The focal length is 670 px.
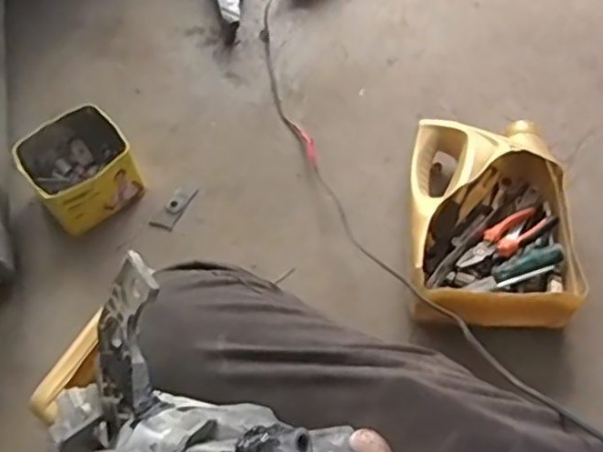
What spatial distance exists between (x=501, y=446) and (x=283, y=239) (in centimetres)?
57.4

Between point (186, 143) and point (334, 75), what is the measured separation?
26.7 centimetres

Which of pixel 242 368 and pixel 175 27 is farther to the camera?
pixel 175 27

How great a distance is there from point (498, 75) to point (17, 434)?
874 mm

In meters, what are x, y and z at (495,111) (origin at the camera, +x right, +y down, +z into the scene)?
(0.307, -0.181, 1.043)

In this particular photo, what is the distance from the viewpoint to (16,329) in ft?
2.872

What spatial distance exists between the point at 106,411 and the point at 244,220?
1.948 feet

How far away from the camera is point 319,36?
3.675ft

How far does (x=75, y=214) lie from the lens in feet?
2.956

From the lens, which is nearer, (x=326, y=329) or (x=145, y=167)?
(x=326, y=329)

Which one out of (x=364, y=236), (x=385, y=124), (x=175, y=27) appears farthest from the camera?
(x=175, y=27)

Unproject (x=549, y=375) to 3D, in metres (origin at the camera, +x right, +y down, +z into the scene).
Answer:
(0.299, 0.180, 0.791)

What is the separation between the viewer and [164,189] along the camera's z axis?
0.967 m

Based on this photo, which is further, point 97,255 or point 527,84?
point 527,84

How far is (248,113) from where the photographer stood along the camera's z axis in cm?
103.9

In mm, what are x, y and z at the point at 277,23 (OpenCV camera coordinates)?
(-40, -344, 1133)

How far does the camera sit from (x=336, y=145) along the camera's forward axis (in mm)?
1004

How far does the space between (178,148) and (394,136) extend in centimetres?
32.6

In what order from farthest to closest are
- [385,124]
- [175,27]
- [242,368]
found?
1. [175,27]
2. [385,124]
3. [242,368]

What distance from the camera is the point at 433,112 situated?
103.9 centimetres

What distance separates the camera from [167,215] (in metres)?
0.953

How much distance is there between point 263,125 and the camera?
3.350ft

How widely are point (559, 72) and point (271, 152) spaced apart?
49.8 cm
